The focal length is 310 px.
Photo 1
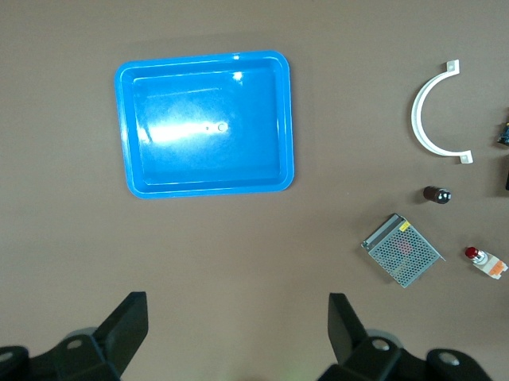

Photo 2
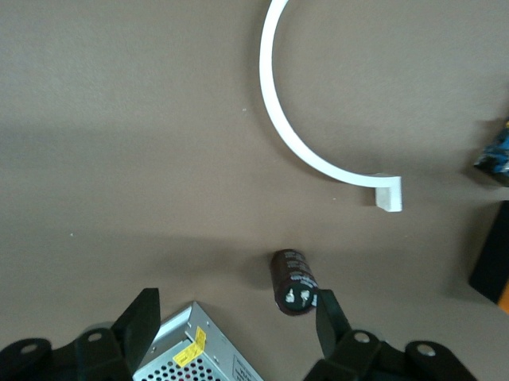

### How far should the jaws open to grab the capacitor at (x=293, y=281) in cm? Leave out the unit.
2.7

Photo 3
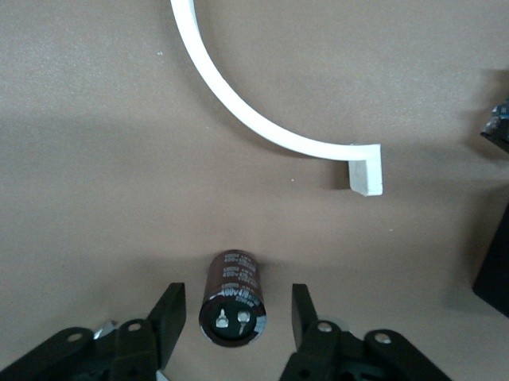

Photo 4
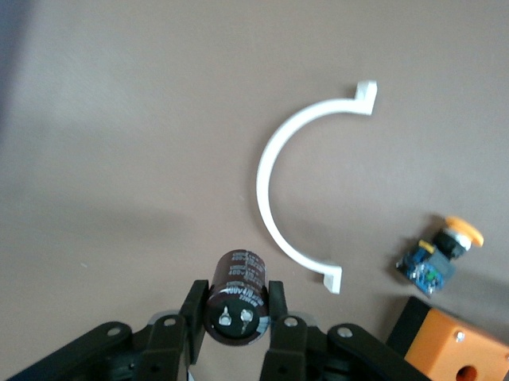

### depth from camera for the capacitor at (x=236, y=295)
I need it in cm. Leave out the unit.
13.4

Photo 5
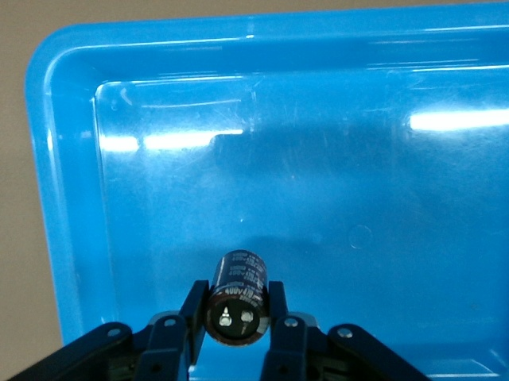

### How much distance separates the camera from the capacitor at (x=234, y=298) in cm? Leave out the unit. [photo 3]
13.5

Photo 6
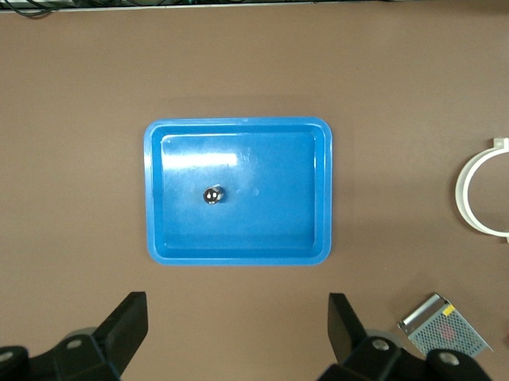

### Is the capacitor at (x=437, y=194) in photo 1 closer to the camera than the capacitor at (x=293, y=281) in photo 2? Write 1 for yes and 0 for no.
0

